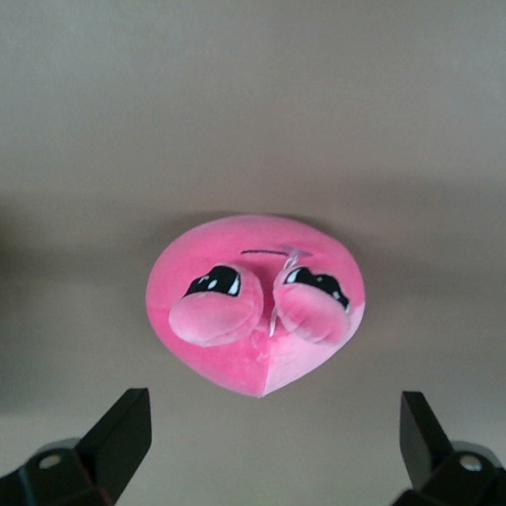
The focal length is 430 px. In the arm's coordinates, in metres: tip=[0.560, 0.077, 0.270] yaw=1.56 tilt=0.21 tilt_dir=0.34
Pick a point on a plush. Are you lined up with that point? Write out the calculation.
Plush: pixel (255, 295)
Spot straight below the gripper: (276, 292)
Gap right in the picture ~ -0.013 m
Gap up in the picture ~ 0.000 m
Picture right, in the arm's axes = (cos(yaw), sin(yaw)) = (cos(1.56), sin(1.56)) = (0.011, 1.000)
Picture up, in the arm's axes = (-sin(yaw), cos(yaw)) = (-1.000, 0.011)
Move = gap right * picture right + gap up * picture up = -0.013 * (0.011, 1.000) + 0.000 * (-1.000, 0.011) = (0.000, -0.013) m
Target = tip + move = (0.560, 0.077) + (0.000, -0.013) = (0.560, 0.064) m
Length of the move = sqrt(0.000**2 + (-0.013)**2) = 0.013 m
Lined up (within 0.02 m)? 0.013 < 0.02, so yes
